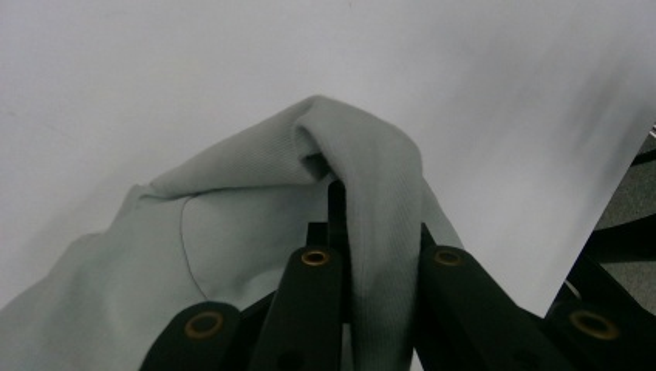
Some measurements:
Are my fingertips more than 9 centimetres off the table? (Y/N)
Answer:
Y.
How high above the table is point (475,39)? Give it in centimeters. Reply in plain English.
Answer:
Measured up from the table, point (475,39) is at 0.0 centimetres.
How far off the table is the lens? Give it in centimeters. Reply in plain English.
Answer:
The camera is 25.0 centimetres above the table.
